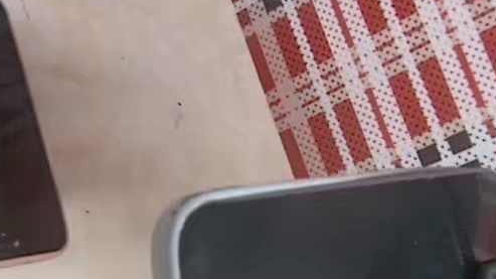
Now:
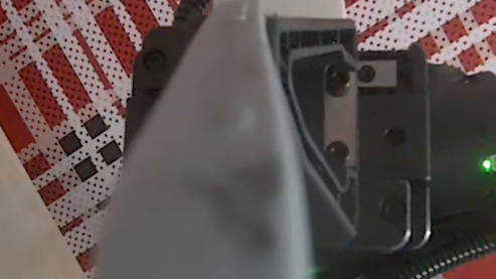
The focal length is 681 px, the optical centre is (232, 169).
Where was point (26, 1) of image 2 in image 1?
[326, 56]
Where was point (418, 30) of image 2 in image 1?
out of view
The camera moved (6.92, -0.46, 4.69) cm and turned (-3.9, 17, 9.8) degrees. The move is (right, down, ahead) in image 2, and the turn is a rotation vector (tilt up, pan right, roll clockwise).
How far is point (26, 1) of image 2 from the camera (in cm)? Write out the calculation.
Match in image 1: (326, 56)
Lens distortion: small, but non-square pixels can throw off triangulation
Estimated depth ≈ 70.4 cm
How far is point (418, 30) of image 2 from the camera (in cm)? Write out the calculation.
Match in image 1: out of view, so can't triangulate
Estimated depth ≈ 65.0 cm
